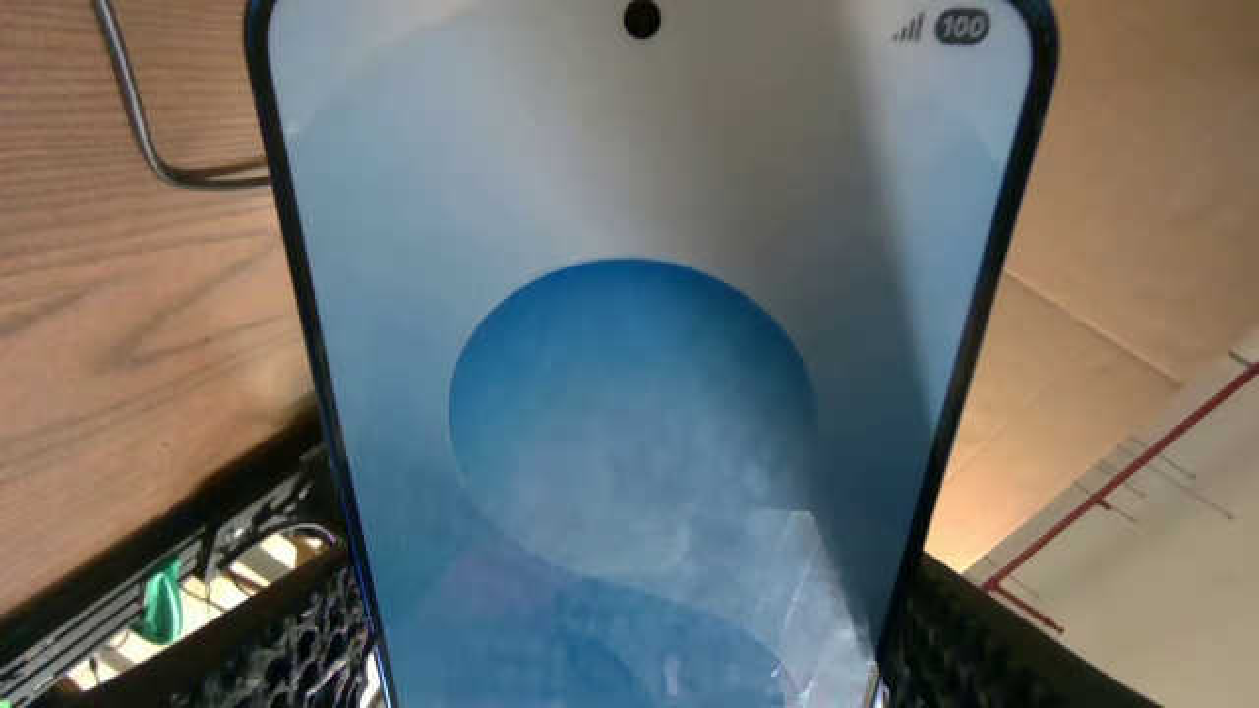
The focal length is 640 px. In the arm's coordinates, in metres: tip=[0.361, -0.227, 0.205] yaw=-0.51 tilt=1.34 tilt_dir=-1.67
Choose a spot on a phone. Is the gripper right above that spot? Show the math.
Phone: at (650, 207)
Where the gripper would land: (628, 580)
Error right in the image ≈ 0.044 m
Error up in the image ≈ 0.027 m
Image right, in the arm's axes = (cos(yaw), sin(yaw)) = (cos(-0.51), sin(-0.51)) = (0.873, -0.488)
Image up, in the arm's axes = (-sin(yaw), cos(yaw)) = (0.488, 0.873)
Move = error right × image right + error up × image up = 0.044 × (0.873, -0.488) + 0.027 × (0.488, 0.873) = (0.052, 0.002) m
Target = tip + move = (0.361, -0.227) + (0.052, 0.002) = (0.413, -0.225) m
Distance to move = √(0.052² + 0.002²) = 0.052 m
Lined up (within 0.02 m)? 0.052 ≥ 0.02, so no
